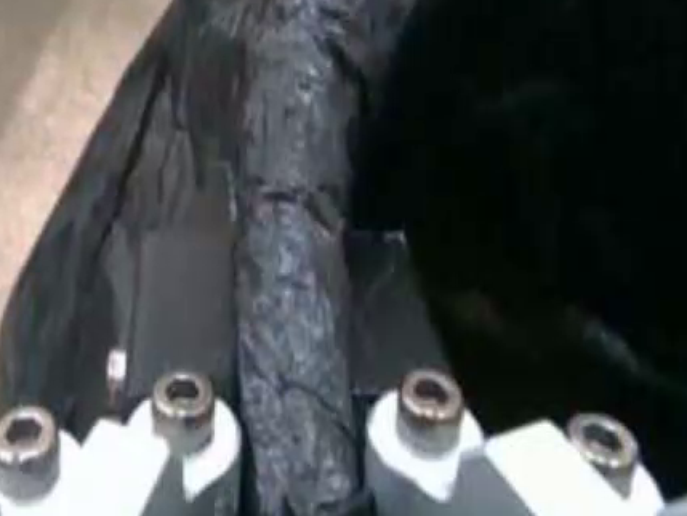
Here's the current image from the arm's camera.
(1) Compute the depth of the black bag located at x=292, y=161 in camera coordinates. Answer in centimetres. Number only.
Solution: 10.7
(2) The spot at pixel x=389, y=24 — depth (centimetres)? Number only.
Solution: 12.2
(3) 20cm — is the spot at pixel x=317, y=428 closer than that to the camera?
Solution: yes
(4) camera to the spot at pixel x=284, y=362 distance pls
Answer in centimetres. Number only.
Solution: 9.8
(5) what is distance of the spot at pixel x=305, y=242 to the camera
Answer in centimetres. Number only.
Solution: 10.3
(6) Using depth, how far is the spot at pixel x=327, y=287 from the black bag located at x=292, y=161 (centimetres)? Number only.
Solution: 1.4
